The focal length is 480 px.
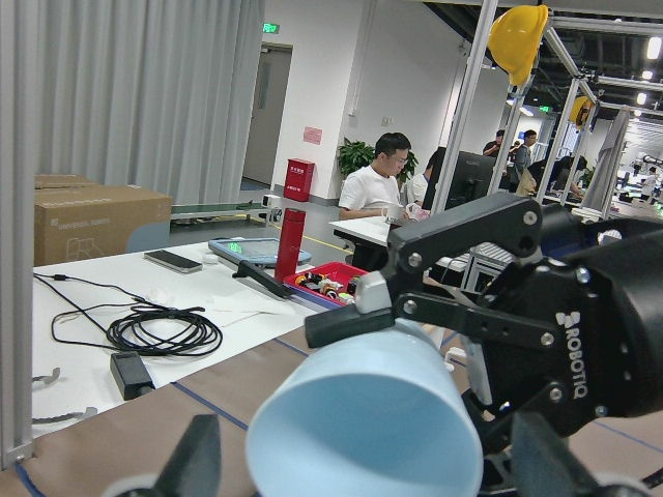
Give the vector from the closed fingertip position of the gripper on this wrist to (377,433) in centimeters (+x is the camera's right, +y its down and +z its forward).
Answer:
(0.3, 0.9, 1.3)

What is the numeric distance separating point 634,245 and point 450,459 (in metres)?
0.12

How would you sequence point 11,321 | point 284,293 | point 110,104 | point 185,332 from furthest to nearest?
point 110,104, point 284,293, point 185,332, point 11,321

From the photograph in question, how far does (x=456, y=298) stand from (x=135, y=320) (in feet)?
3.11

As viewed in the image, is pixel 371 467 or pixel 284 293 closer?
pixel 371 467

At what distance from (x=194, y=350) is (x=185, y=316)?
131mm

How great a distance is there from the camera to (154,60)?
3.74m

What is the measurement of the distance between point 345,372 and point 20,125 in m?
0.41

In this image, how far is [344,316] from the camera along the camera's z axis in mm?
203

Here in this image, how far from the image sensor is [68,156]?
11.400 feet

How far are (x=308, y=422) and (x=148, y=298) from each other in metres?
1.07

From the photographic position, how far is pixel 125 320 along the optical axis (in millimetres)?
1006

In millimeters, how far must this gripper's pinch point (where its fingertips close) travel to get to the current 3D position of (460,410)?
30

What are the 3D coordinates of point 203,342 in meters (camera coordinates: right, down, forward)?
(-0.268, 0.188, 0.987)

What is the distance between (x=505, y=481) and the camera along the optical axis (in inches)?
8.46

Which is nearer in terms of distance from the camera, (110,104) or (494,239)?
(494,239)

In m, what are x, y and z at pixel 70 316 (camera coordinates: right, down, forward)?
(-0.550, 0.138, 1.004)

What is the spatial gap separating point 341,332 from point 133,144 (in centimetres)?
409.6

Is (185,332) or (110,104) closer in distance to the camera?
(185,332)

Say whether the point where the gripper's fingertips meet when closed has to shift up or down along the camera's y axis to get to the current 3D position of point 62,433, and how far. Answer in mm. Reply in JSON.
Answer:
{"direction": "down", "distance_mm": 163}

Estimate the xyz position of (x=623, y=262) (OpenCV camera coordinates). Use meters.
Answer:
(0.120, 0.005, 0.199)

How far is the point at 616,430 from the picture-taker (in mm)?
852

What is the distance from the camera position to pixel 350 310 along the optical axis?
0.678 feet

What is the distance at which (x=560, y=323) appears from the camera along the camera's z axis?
0.672ft

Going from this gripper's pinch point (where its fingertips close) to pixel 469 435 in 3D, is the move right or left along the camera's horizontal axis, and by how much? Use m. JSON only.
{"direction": "right", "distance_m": 0.033}

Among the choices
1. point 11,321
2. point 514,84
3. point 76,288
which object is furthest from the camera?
point 514,84

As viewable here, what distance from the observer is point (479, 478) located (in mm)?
163
